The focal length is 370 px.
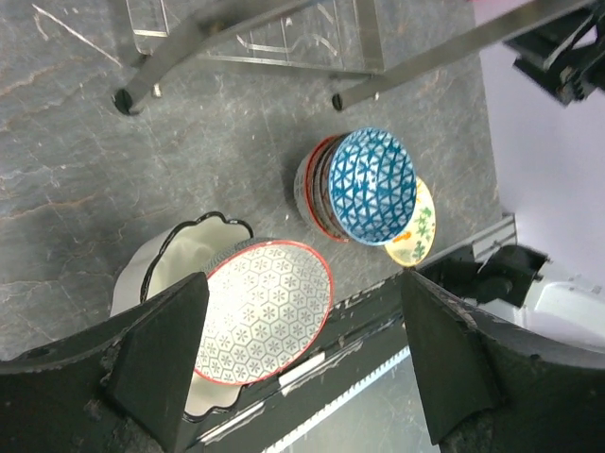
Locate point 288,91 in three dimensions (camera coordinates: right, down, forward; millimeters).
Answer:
(-23, -158, 431)

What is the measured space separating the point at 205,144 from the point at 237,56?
0.350 ft

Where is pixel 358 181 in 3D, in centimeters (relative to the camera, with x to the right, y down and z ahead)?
(5.7, -5.0, 41.4)

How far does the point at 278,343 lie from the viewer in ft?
0.98

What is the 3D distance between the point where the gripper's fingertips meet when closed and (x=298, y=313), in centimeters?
16.1

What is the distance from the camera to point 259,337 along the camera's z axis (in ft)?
0.99

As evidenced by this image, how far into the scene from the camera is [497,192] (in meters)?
0.79

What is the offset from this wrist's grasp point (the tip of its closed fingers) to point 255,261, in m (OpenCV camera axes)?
(-0.039, 0.009, 0.139)

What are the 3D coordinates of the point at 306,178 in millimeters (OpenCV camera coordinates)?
(-2, -47, 372)

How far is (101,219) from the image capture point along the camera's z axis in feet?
1.00

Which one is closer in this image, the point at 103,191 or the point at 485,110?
the point at 103,191

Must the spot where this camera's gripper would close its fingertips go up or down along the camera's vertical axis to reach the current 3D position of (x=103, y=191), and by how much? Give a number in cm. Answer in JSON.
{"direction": "up", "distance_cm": 4.8}

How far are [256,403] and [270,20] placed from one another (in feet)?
1.18

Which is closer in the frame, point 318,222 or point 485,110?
point 318,222

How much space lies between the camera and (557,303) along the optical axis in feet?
1.59

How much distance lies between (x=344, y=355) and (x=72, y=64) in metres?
0.42

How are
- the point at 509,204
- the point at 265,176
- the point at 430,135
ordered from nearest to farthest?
the point at 265,176 → the point at 430,135 → the point at 509,204

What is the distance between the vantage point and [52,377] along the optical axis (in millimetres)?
56

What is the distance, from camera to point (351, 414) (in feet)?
1.60

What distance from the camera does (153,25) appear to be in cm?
33.4

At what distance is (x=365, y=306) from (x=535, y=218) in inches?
20.46

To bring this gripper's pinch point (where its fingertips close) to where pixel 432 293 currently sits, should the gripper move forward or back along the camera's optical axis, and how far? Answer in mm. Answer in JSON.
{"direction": "back", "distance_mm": 39}

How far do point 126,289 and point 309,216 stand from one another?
19.6 centimetres

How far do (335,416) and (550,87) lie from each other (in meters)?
0.48

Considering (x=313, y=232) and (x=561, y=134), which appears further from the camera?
(x=561, y=134)

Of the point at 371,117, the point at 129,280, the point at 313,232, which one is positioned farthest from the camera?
the point at 371,117

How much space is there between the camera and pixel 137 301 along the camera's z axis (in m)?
0.22
